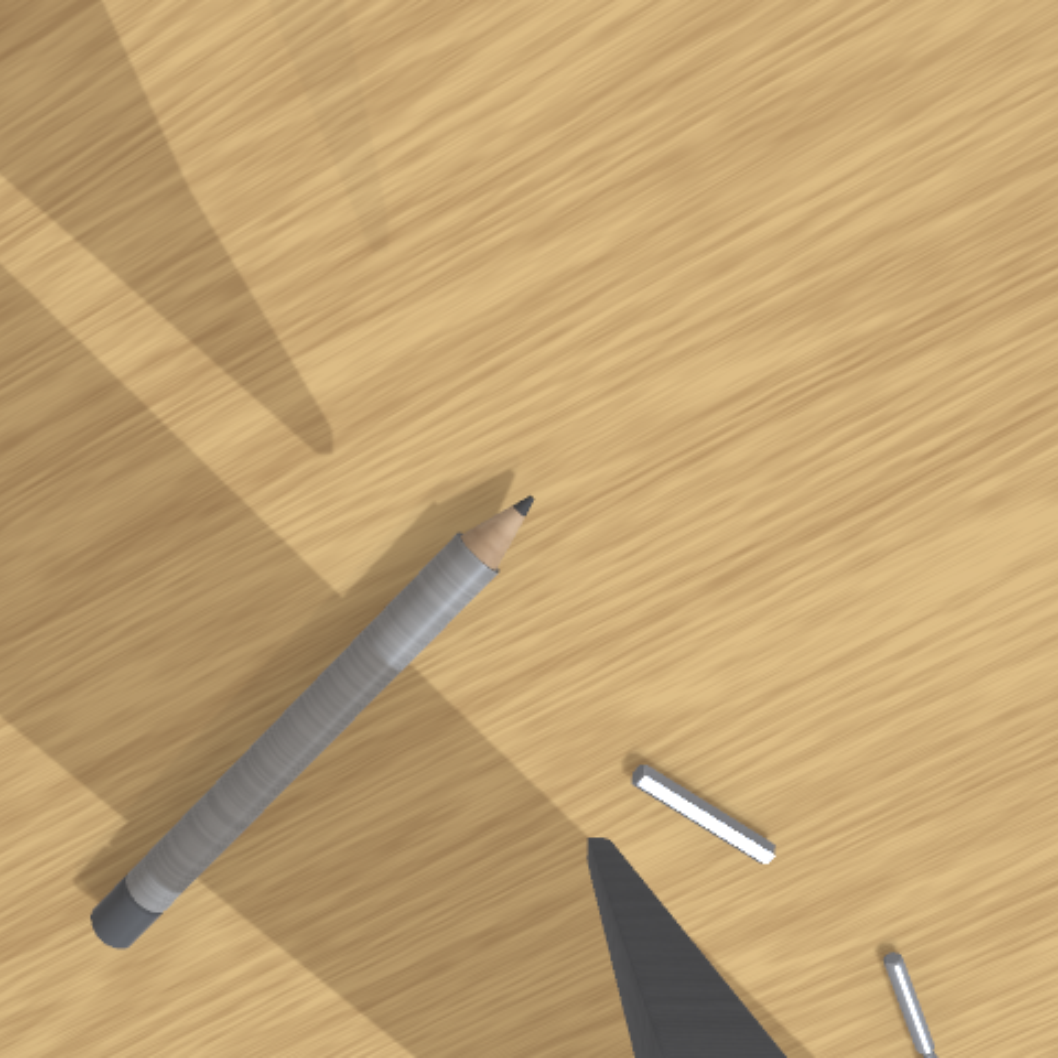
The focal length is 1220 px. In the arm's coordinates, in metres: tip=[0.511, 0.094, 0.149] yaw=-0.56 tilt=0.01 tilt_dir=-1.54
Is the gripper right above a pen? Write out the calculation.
Pen: at (307, 726)
Where the gripper would land: (306, 665)
Offset right in the picture: about 0.000 m
Offset up in the picture: about -0.008 m
Picture right, in the arm's axes = (cos(yaw), sin(yaw)) = (cos(-0.56), sin(-0.56)) = (0.847, -0.531)
Picture up, in the arm's axes = (-sin(yaw), cos(yaw)) = (0.531, 0.847)
Move = offset right * picture right + offset up * picture up = 0.000 * (0.847, -0.531) + (-0.008) * (0.531, 0.847) = (-0.004, -0.007) m
Goal = tip + move = (0.511, 0.094) + (-0.004, -0.007) = (0.507, 0.087) m
Length of the move = sqrt((-0.004)^2 + (-0.007)^2) = 0.008 m
Lined up (within 0.02 m)? 0.008 < 0.02, so yes
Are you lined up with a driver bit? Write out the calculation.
Driver bit: at (704, 814)
Where the gripper would land: (306, 665)
Offset right in the picture: about 0.079 m
Offset up in the picture: about -0.032 m
Picture right, in the arm's axes = (cos(yaw), sin(yaw)) = (cos(-0.56), sin(-0.56)) = (0.847, -0.531)
Picture up, in the arm's axes = (-sin(yaw), cos(yaw)) = (0.531, 0.847)
Move = offset right * picture right + offset up * picture up = 0.079 * (0.847, -0.531) + (-0.032) * (0.531, 0.847) = (0.050, -0.069) m
Goal = tip + move = (0.511, 0.094) + (0.050, -0.069) = (0.561, 0.025) m
Length of the move = sqrt(0.050^2 + (-0.069)^2) = 0.085 m
Lined up (within 0.02 m)? 0.085 >= 0.02, so no
